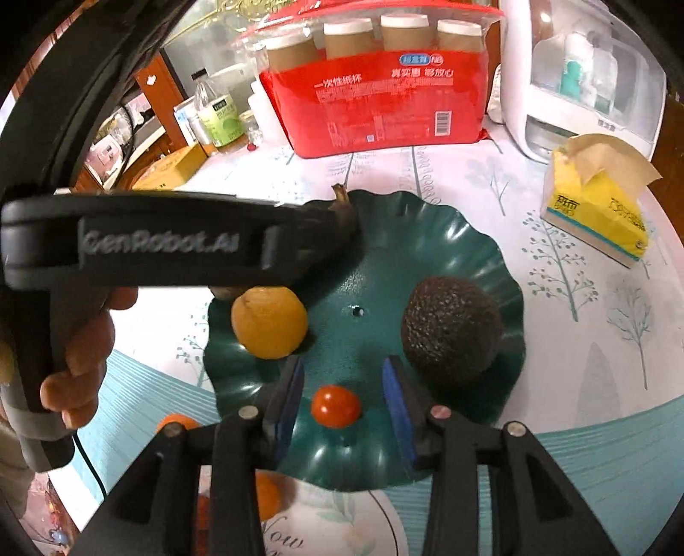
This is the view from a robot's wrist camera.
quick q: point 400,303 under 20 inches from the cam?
Yep
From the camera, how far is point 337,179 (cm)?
29.6 centimetres
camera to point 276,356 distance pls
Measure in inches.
6.6 inches
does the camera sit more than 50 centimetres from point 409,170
Nope
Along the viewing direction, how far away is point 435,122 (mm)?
268 millimetres
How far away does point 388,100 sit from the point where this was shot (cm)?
24.3 centimetres
